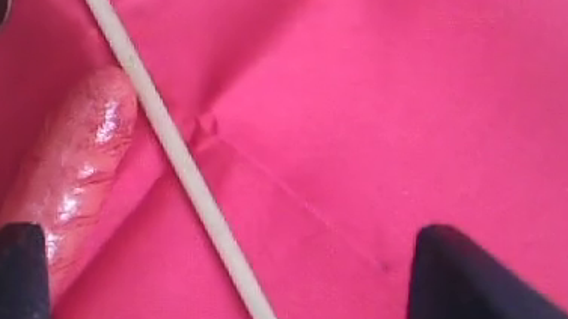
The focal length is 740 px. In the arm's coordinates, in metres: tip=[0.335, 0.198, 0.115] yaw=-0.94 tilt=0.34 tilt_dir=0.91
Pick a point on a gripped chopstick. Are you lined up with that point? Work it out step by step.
Gripped chopstick: at (210, 214)
Where the gripper would land: (260, 160)
Offset right in the image ≈ -0.017 m
Offset up in the image ≈ -0.018 m
Image right, in the arm's axes = (cos(yaw), sin(yaw)) = (cos(-0.94), sin(-0.94)) = (0.590, -0.808)
Image up, in the arm's axes = (-sin(yaw), cos(yaw)) = (0.808, 0.590)
Move = offset right · image right + offset up · image up = -0.017 · (0.590, -0.808) + (-0.018) · (0.808, 0.590) = (-0.025, 0.003) m
New position = tip + move = (0.335, 0.198) + (-0.025, 0.003) = (0.310, 0.201) m
Distance to move = √((-0.025)² + 0.003²) = 0.025 m
Lined up (within 0.02 m)? 0.025 ≥ 0.02, so no
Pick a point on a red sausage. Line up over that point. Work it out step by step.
Red sausage: at (67, 175)
Where the gripper would land: (260, 160)
Offset right in the image ≈ -0.058 m
Offset up in the image ≈ -0.003 m
Image right, in the arm's axes = (cos(yaw), sin(yaw)) = (cos(-0.94), sin(-0.94)) = (0.590, -0.808)
Image up, in the arm's axes = (-sin(yaw), cos(yaw)) = (0.808, 0.590)
Move = offset right · image right + offset up · image up = -0.058 · (0.590, -0.808) + (-0.003) · (0.808, 0.590) = (-0.037, 0.045) m
New position = tip + move = (0.335, 0.198) + (-0.037, 0.045) = (0.298, 0.243) m
Distance to move = √((-0.037)² + 0.045²) = 0.058 m
Already lined up (within 0.02 m)? 0.058 ≥ 0.02, so no
